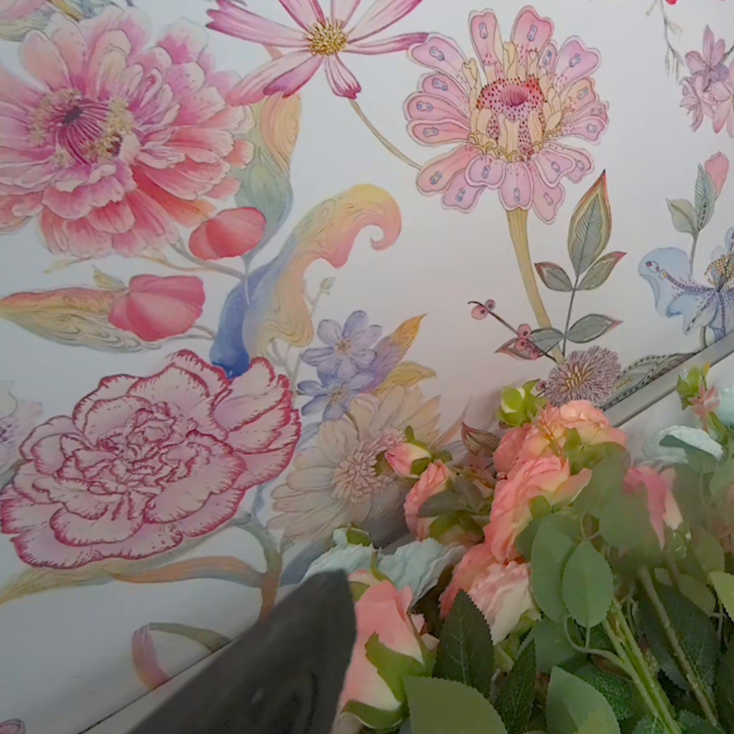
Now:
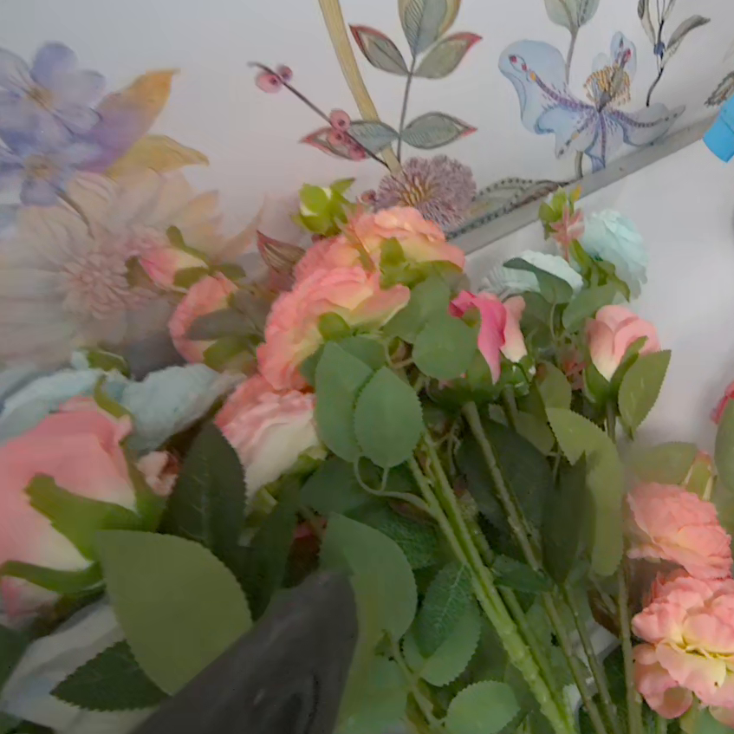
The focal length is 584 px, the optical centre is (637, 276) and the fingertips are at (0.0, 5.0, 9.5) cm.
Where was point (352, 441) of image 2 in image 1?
[560, 604]
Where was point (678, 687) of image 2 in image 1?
out of view
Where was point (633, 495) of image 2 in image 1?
out of view
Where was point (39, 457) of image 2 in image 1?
[369, 619]
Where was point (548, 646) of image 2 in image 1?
out of view
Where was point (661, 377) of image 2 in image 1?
out of view
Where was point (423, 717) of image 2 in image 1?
out of view
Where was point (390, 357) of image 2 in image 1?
[584, 531]
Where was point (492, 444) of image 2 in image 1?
[664, 605]
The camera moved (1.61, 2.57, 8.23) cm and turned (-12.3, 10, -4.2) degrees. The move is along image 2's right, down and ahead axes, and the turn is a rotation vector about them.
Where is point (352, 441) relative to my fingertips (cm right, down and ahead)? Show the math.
In image 1: (560, 604)
Lens distortion: small
With the camera's turn undone = (560, 604) rotated by (12.3, -10, 4.2) degrees = (446, 455)
Disparity in x = 446 - 352 = 94 px
Pixels from centre = 446 - 637 = -191 px
Depth = (focal length * move right - pixels from centre * move ahead) / disparity = (584 * 1.61 - (-191) * 8.23) / 94 = (940.24 - (-1571.93)) / 94 = 2512.17 / 94 = 26.7 cm
Right of the camera ~ -13.0 cm
Down from the camera ~ 7.1 cm
From the fingertips = (right, down, depth) - fingertips = (-13.0, 7.1, 26.7) - (0.0, 5.0, 9.5) = (-13.0, 2.1, 17.2) cm
Between the fingers? no
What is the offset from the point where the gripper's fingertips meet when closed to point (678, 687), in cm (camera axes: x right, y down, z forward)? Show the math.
In image 1: out of view, so can't triangulate
Depth by eye ~ 25.3 cm
Right of the camera ~ 1.8 cm
Down from the camera ~ 16.7 cm
From the fingertips = (right, down, depth) - fingertips = (1.8, 16.7, 25.3) - (0.0, 5.0, 9.5) = (1.8, 11.7, 15.8) cm
Between the fingers? no
